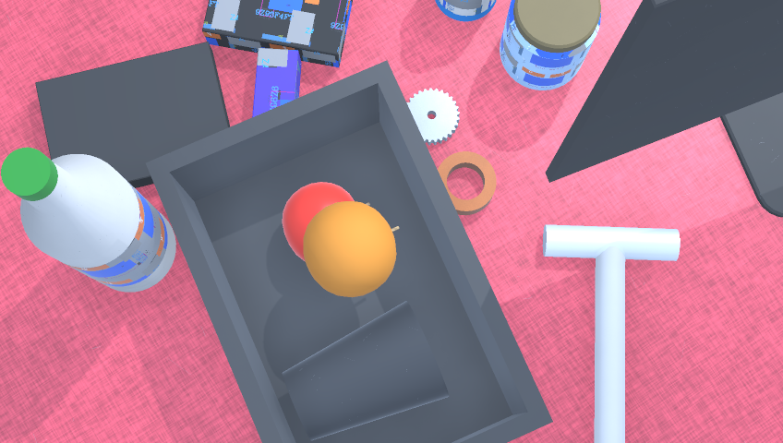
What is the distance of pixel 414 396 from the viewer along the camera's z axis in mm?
946

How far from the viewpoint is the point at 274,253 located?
3.385ft

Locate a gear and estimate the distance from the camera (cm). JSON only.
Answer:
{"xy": [439, 110], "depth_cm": 104.4}

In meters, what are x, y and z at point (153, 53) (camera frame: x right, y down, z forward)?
(-0.207, -0.146, 1.066)

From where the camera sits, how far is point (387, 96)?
0.934 metres

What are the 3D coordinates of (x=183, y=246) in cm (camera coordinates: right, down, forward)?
(-15.6, 1.9, 91.5)

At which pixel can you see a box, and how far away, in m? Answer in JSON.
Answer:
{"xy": [276, 78], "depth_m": 1.022}

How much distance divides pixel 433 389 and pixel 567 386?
0.437 ft

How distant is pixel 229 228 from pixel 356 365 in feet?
0.592

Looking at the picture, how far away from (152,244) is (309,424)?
184mm

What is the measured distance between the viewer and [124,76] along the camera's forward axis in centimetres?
103.3

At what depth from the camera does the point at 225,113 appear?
104.0 cm

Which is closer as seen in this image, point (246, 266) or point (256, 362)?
point (256, 362)

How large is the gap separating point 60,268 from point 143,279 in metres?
0.091

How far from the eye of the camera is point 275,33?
40.54 inches

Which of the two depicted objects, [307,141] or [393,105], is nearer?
[393,105]

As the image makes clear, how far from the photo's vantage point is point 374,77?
0.937m

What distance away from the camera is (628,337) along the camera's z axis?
40.22 inches
